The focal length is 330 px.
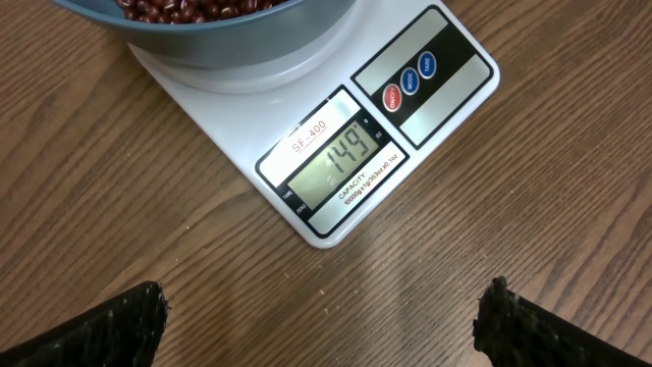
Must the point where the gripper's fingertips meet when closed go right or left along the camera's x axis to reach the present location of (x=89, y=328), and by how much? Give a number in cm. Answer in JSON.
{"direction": "left", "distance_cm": 4.7}

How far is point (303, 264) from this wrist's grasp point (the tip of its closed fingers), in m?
0.097

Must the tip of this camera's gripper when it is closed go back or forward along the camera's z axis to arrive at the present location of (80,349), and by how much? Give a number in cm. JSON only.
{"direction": "back", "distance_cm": 3.2}

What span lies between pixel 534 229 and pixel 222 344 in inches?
7.58

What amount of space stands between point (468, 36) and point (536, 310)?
0.546 feet

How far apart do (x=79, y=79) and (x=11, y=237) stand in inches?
4.02

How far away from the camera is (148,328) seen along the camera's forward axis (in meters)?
0.086

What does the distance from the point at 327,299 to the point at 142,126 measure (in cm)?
15.2

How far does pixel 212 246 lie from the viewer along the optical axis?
0.192 meters

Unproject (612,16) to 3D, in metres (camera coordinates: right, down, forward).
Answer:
(0.186, -0.109, 0.214)

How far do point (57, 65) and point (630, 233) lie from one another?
367 mm

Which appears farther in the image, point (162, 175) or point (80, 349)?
point (162, 175)

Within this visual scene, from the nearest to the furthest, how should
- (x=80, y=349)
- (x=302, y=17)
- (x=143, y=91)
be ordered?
1. (x=80, y=349)
2. (x=302, y=17)
3. (x=143, y=91)

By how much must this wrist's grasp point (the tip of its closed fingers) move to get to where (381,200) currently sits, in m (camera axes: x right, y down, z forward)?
(0.031, -0.025, 0.087)

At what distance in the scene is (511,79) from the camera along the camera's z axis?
207 millimetres

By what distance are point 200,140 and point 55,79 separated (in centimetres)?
10.1

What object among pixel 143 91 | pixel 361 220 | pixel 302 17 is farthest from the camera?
pixel 143 91

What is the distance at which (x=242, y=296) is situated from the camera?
18.8 cm

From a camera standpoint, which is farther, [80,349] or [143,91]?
[143,91]

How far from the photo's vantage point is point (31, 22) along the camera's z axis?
0.210 metres

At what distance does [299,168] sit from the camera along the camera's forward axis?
0.179 metres

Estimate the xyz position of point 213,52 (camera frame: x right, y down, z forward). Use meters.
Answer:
(-0.044, -0.051, 0.126)

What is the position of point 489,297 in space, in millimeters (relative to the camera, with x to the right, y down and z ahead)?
(45, 31, 91)

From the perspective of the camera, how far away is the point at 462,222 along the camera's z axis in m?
0.195

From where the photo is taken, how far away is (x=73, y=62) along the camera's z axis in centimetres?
20.7

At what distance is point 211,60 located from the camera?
0.456 ft

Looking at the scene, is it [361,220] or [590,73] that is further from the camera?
[590,73]
